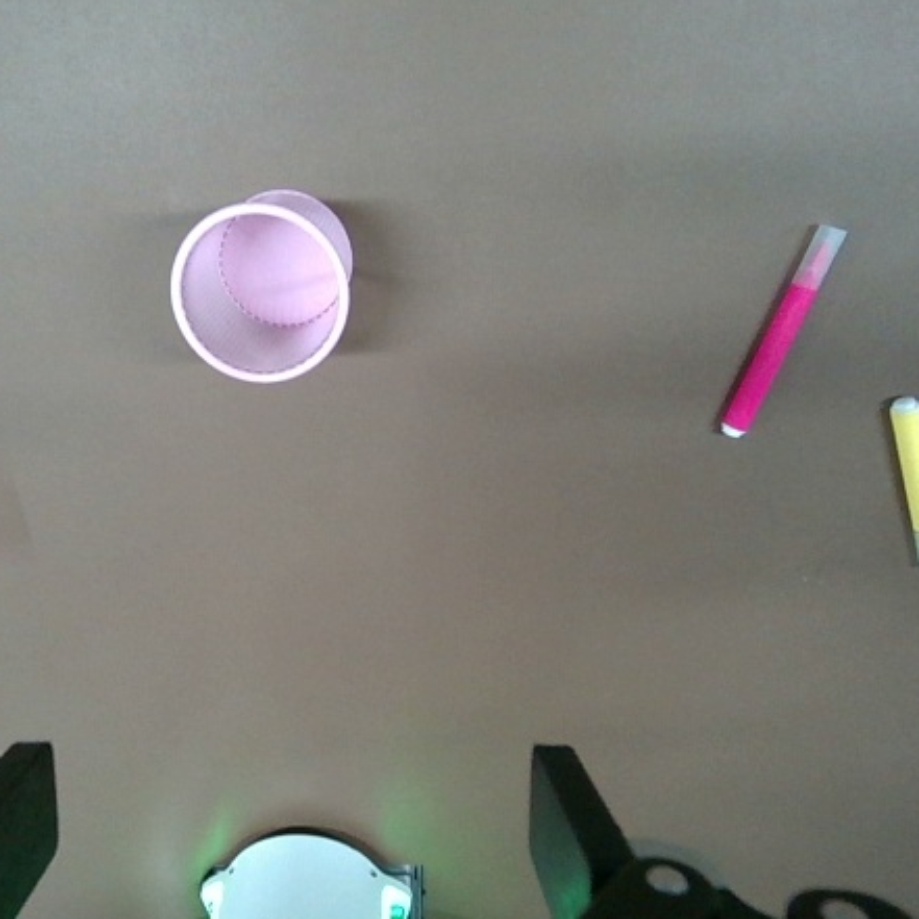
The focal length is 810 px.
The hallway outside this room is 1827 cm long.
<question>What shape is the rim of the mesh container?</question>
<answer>Round, like a circle</answer>
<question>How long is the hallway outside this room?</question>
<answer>The hallway outside this room is 1827 cm long.</answer>
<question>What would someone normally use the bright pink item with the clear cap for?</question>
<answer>It looks like a marker, which is normally used for drawing or colouring.</answer>
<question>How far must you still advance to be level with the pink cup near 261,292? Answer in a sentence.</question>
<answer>I'd say 34.7 centimetres.</answer>
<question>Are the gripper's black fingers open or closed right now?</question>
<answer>The gripper is open, with its two fingers spread wide apart.</answer>
